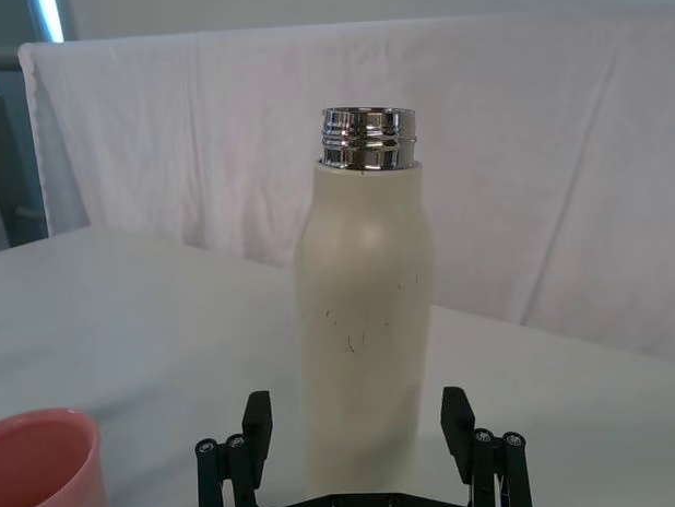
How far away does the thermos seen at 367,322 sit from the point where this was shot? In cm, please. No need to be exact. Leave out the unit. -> 18
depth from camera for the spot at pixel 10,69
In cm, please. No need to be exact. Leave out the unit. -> 93
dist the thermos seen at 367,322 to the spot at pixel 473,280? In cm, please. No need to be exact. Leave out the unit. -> 38
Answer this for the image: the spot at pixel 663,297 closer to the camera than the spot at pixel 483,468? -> no
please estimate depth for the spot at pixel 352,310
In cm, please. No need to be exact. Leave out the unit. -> 18
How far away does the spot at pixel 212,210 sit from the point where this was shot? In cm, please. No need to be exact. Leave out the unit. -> 72
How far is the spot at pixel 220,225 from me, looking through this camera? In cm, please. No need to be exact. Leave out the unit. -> 72
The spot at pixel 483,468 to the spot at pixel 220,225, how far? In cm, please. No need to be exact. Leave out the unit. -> 64
